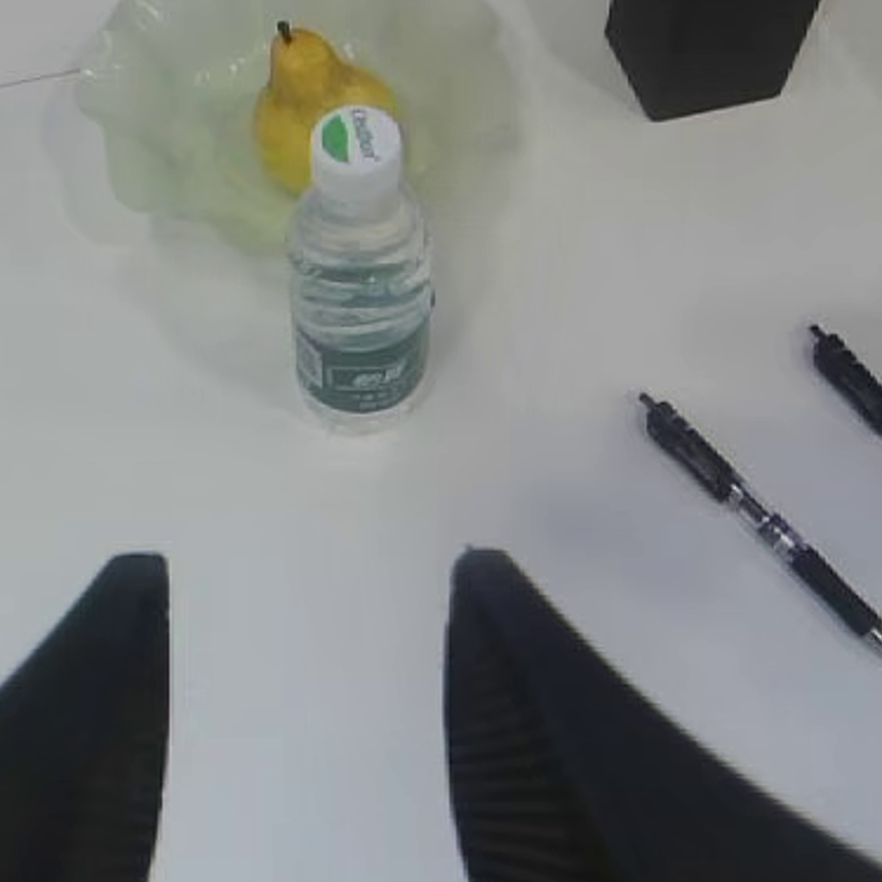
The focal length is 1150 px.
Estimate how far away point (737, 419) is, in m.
0.52
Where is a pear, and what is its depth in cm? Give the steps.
Location: (297, 97)
Opposite edges: (254, 138), (347, 59)
Apparent size = √((347 - 254)² + (138 - 59)²) = 122 px
Physical size ≈ 6.1 cm
Distance = focal length × physical size / apparent size = 1150 × 6.1 / 122 = 57.5 cm
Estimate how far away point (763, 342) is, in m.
0.54
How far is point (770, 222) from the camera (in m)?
0.58
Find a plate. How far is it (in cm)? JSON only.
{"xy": [170, 67], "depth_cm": 62.9}
